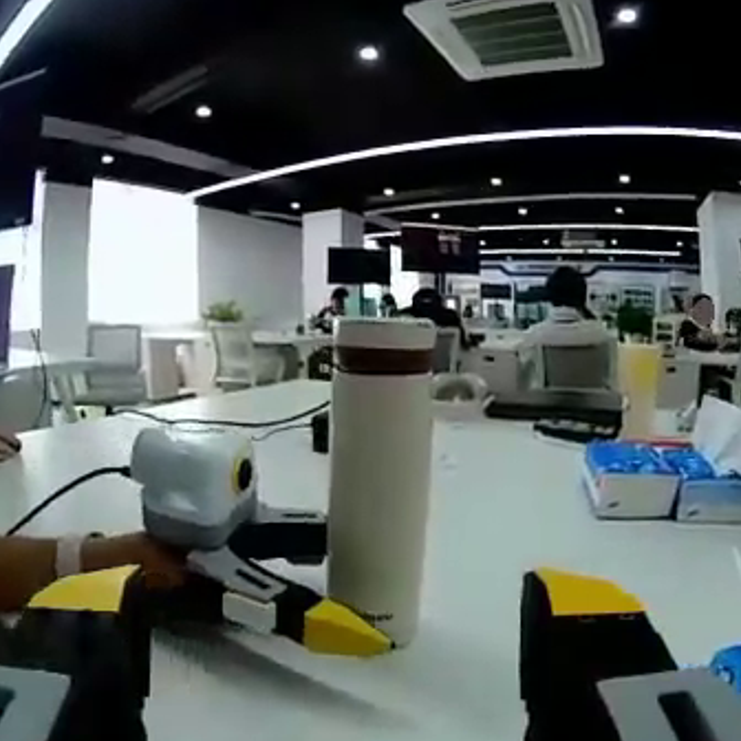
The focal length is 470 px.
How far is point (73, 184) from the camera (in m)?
4.385
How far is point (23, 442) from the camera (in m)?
0.746
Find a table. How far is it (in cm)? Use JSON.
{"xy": [481, 737], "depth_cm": 19.0}
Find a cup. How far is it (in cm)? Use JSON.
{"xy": [380, 481], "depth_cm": 25.9}
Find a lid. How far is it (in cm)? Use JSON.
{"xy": [380, 342], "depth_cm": 24.9}
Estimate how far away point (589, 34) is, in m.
1.827
